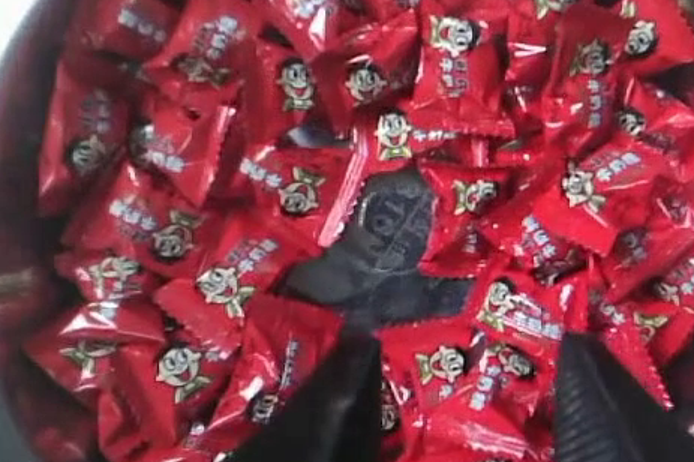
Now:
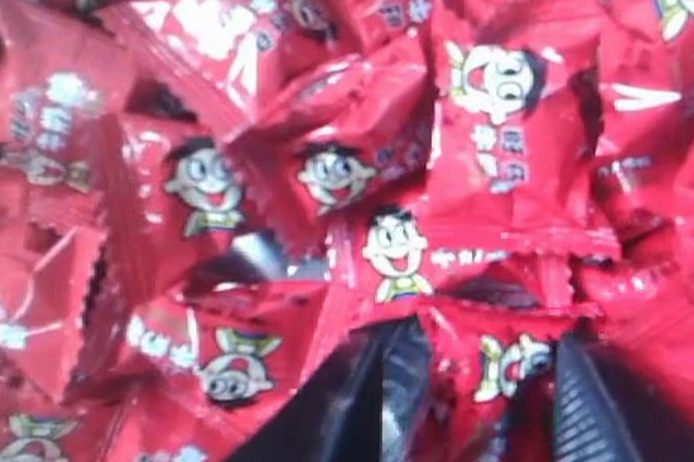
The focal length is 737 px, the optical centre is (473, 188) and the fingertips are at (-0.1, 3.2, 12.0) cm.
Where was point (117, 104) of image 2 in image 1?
[254, 35]
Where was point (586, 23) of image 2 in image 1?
[501, 10]
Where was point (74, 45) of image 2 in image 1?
[232, 3]
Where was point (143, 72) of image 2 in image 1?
[266, 21]
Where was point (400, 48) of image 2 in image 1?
[404, 18]
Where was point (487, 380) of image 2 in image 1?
[459, 203]
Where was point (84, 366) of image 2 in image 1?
[213, 188]
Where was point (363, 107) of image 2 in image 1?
[383, 46]
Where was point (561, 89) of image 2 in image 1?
[486, 41]
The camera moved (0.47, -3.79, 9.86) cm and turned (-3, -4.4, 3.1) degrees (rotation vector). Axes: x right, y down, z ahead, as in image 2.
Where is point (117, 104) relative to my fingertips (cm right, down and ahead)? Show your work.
Same point in image 1: (254, 35)
Lens distortion: small
Corrected for the turn = (254, 35) rotated by (3, 4.4, -3.1) degrees = (303, 8)
Parallax in x = 303 - 117 = 186 px
Pixels from centre = 303 - 473 = -170 px
Depth = (focal length * move right - pixels from centre * move ahead) / parallax = (737 * 0.47 - (-170) * 9.86) / 186 = (346.39 - (-1676.2)) / 186 = 2022.59 / 186 = 10.9 cm
Right of the camera = (x - centre x) * depth / focal length = (117 - 473) * 10.9 / 737 = -5.3 cm
Down from the camera = (y - centre y) * depth / focal length = (104 - 188) * 10.9 / 737 = -1.2 cm
From the fingertips = (right, down, depth) - fingertips = (-5.3, -1.2, 10.9) - (-0.1, 3.2, 12.0) = (-5.2, -4.4, -1.1) cm
Would the fingertips close on that exact spot? no
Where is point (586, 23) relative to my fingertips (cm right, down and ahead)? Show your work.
Same point in image 1: (501, 10)
Lens distortion: small
Corrected for the turn = (501, 10) rotated by (3, 4.4, -3.1) degrees = (548, -35)
Parallax in y = -35 - 23 = -58 px
Pixels from centre = -35 - 188 = -223 px
Depth = (focal length * move down - pixels from centre * move ahead) / parallax = (737 * (-3.79) - (-223) * 9.86) / (-58) = (-2793.23 - (-2198.78)) / (-58) = -594.45 / (-58) = 10.2 cm
Right of the camera = (x - centre x) * depth / focal length = (586 - 473) * 10.2 / 737 = 1.6 cm
Down from the camera = (y - centre y) * depth / focal length = (23 - 188) * 10.2 / 737 = -2.3 cm
From the fingertips = (right, down, depth) - fingertips = (1.6, -2.3, 10.2) - (-0.1, 3.2, 12.0) = (1.7, -5.5, -1.8) cm
Would the fingertips close on that exact spot? no
